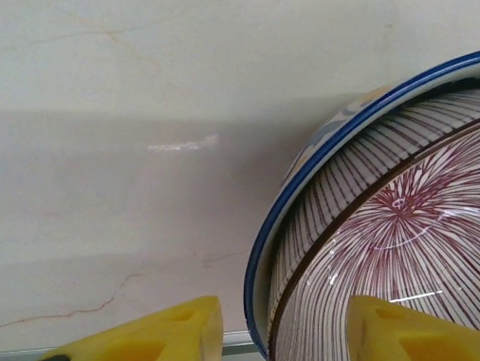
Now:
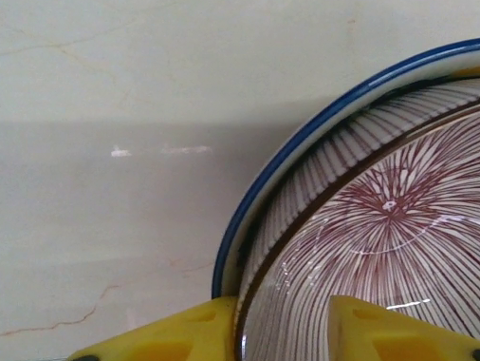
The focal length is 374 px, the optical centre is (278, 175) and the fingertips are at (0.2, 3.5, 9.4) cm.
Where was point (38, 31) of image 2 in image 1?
[92, 17]
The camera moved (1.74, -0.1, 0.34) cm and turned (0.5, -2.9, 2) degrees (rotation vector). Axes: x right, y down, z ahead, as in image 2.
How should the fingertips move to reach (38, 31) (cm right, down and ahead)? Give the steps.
Same point in image 1: (92, 17)
Lens distortion: small
Corrected for the turn = (92, 17) rotated by (-0.5, 2.9, -2) degrees = (111, 31)
Shift in x = 111 - 38 = 73 px
Pixels from centre = 111 - 278 = -167 px
Depth = (focal length * move right - pixels from centre * move ahead) / shift = (374 * 1.74 - (-167) * 0.34) / 73 = (650.76 - (-56.78)) / 73 = 707.54 / 73 = 9.7 cm
Right of the camera = (x - centre x) * depth / focal length = (38 - 278) * 9.7 / 374 = -6.2 cm
Down from the camera = (y - centre y) * depth / focal length = (31 - 175) * 9.7 / 374 = -3.7 cm
From the fingertips = (right, down, depth) - fingertips = (-6.2, -3.7, 9.7) - (0.2, 3.5, 9.4) = (-6.4, -7.2, 0.3) cm
Between the fingers? no
